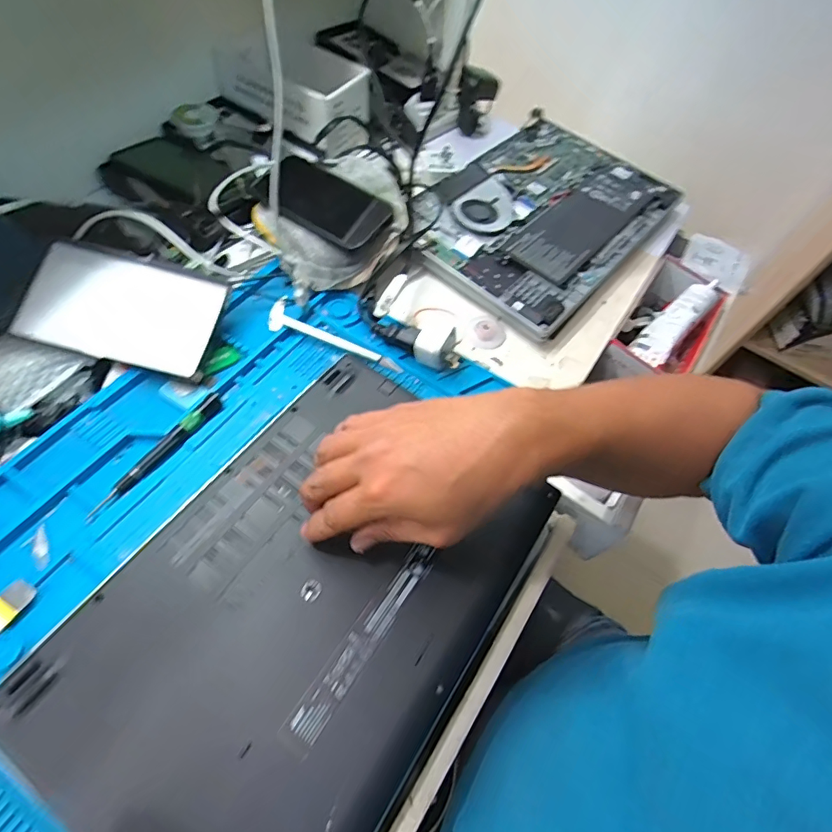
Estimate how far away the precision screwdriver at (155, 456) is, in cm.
39.6
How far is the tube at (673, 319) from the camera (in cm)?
56.9
